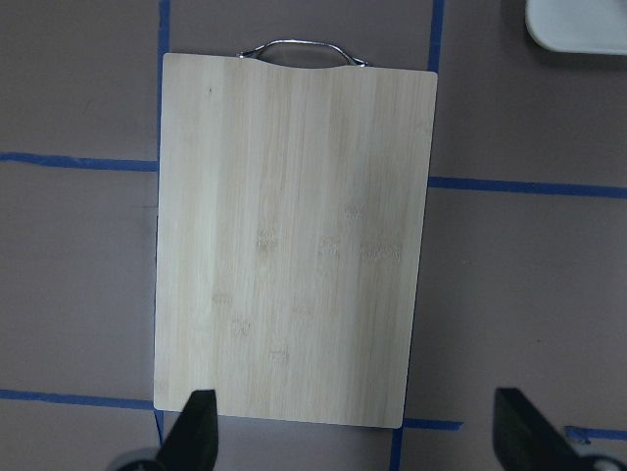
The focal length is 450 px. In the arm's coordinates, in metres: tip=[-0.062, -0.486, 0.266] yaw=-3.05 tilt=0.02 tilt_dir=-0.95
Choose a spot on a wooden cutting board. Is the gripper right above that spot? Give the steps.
Wooden cutting board: at (295, 169)
Going straight down, the gripper lands at: (334, 272)
Gap right in the image ~ -0.033 m
Gap up in the image ~ 0.095 m
Image right, in the arm's axes = (cos(yaw), sin(yaw)) = (cos(-3.05), sin(-3.05)) = (-0.996, -0.091)
Image up, in the arm's axes = (-sin(yaw), cos(yaw)) = (0.091, -0.996)
Move = gap right * image right + gap up * image up = -0.033 * (-0.996, -0.091) + 0.095 * (0.091, -0.996) = (0.042, -0.092) m
Target = tip + move = (-0.062, -0.486) + (0.042, -0.092) = (-0.020, -0.578) m
Length of the move = sqrt(0.042**2 + (-0.092)**2) = 0.101 m
Lined up (within 0.02 m)? 0.101 >= 0.02, so no
